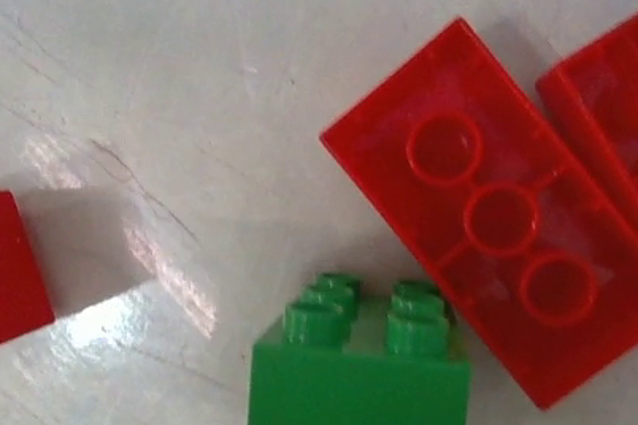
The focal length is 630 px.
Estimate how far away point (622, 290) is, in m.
0.11
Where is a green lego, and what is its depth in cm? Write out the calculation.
Pixel: (359, 379)
Opposite edges: (253, 366), (469, 389)
Apparent size = sqrt((469 - 253)^2 + (389 - 366)^2) = 217 px
Real size: about 3.1 cm
Depth = focal length * real size / apparent size = 630 * 3.1 / 217 = 9.0 cm
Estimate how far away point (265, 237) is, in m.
0.14
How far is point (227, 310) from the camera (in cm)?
14.0
